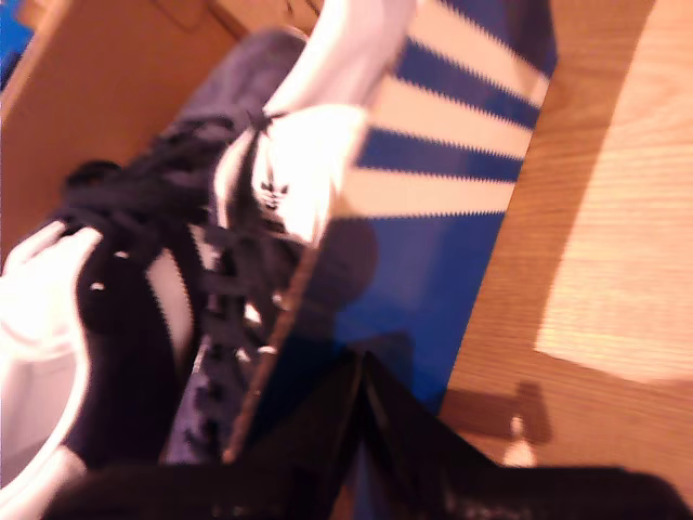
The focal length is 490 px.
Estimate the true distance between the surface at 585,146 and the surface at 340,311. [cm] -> 14.8 centimeters.
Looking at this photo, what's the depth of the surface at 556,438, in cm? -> 18.1 centimeters.
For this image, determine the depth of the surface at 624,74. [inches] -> 8.5 inches.
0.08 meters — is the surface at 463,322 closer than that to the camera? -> No.
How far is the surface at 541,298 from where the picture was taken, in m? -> 0.199 meters.
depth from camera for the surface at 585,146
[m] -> 0.212 meters.
